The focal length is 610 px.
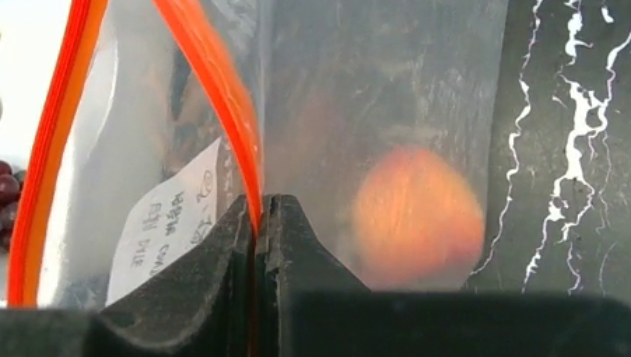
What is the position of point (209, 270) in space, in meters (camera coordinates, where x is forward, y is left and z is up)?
(0.096, 0.017, -0.014)

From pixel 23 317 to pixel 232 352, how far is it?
0.064 m

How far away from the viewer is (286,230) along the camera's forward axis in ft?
0.383

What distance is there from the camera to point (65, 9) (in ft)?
1.678

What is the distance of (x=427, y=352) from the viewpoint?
0.033m

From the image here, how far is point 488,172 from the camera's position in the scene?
40.5 cm

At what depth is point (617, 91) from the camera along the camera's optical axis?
385 mm

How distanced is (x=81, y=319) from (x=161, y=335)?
3.1cm

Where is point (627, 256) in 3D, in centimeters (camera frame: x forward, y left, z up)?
(37.9, -18.9, -4.7)

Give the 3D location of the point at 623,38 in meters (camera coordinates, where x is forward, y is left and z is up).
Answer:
(0.386, -0.195, 0.089)

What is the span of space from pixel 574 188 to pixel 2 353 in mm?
400

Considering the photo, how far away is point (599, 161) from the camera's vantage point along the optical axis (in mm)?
386

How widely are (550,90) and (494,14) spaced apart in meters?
0.061

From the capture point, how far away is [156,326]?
0.072 meters

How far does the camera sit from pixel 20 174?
1.602 feet

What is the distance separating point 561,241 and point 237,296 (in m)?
0.333

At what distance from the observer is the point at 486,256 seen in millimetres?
402
